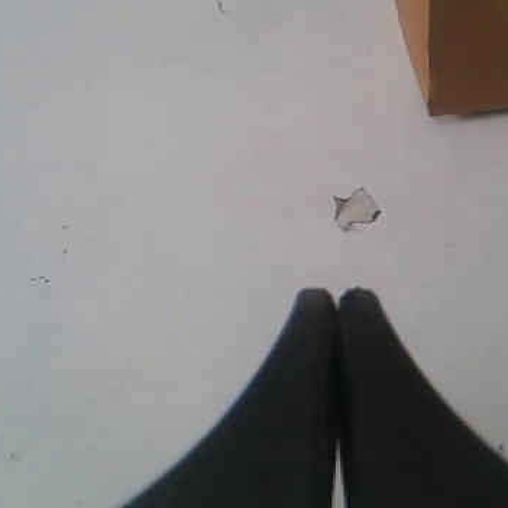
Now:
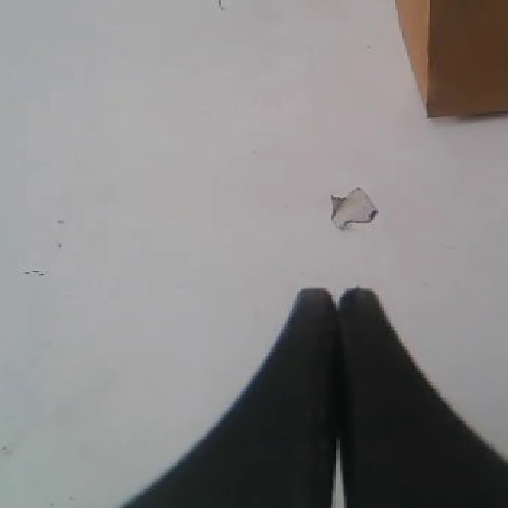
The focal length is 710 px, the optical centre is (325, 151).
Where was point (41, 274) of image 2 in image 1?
[45, 279]
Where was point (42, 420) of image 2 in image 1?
[49, 425]
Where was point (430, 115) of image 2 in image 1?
[432, 113]
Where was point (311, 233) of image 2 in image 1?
[315, 234]
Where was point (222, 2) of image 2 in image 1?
[222, 5]
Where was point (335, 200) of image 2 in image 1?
[337, 201]
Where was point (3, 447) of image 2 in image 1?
[10, 453]
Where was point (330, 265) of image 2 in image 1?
[333, 266]
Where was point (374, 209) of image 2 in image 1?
[377, 209]
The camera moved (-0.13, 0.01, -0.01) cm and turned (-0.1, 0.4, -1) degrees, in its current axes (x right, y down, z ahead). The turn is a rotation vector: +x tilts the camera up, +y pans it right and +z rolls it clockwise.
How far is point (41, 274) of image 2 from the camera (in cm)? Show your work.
Same point in image 1: (45, 279)
Lens distortion: small
Corrected for the turn = (45, 279) rotated by (0.1, -0.4, 1) degrees = (37, 273)
Disparity in x = 37 - 41 = -4 px, too small to triangulate
Depth: about 33.4 cm
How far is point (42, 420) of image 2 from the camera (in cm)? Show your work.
Same point in image 1: (49, 425)
Lens distortion: small
Corrected for the turn = (49, 425) rotated by (0.1, -0.4, 1) degrees = (39, 419)
Disparity in x = 39 - 42 = -3 px, too small to triangulate
Depth: about 27.7 cm
